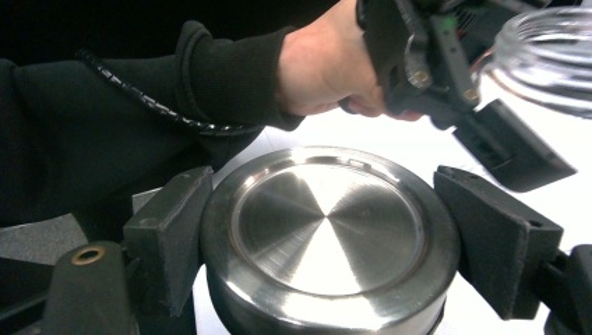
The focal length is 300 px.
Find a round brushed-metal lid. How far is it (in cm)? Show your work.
Pixel: (330, 240)
Endpoints: (201, 239), (457, 241)
Span in the image = √((457 - 201)² + (241 - 239)²) = 256 px
Real span ≈ 6.4 cm
Distance from the camera = focal length × real span / span in the image = 300 × 6.4 / 256 = 7.5 cm
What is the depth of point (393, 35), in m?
0.134
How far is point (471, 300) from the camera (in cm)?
22.4
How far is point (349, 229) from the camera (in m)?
0.079
